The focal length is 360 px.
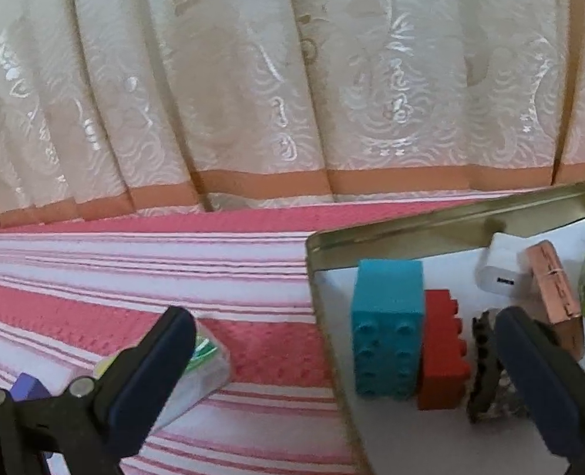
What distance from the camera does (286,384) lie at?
0.654 ft

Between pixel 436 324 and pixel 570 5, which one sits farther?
pixel 570 5

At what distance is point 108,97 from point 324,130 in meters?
0.239

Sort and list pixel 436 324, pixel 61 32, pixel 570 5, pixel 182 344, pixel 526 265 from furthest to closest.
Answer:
1. pixel 61 32
2. pixel 570 5
3. pixel 526 265
4. pixel 436 324
5. pixel 182 344

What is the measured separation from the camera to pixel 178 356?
0.314 ft

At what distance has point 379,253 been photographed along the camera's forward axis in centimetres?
25.4

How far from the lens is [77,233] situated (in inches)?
16.19

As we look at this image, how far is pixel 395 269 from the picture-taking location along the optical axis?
164 millimetres

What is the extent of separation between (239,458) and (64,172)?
1.370 ft

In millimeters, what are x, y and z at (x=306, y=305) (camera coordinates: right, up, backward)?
(9, -49, -257)

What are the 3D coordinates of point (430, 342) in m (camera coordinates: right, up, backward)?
(0.066, -0.053, -0.162)

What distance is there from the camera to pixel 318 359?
21.3 centimetres

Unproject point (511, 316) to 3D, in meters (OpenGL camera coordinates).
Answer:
(0.062, -0.025, -0.089)

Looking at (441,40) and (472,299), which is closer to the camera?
(472,299)

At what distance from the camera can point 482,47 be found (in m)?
0.290

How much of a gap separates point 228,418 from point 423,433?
0.104m

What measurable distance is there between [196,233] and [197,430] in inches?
8.98

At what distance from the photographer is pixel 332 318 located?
226 mm

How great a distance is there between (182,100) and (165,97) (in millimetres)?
22

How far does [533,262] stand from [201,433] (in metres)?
0.220

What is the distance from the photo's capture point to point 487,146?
0.345 metres

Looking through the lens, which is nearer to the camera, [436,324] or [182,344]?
[182,344]

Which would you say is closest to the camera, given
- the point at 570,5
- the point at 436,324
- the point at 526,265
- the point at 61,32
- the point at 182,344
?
the point at 182,344
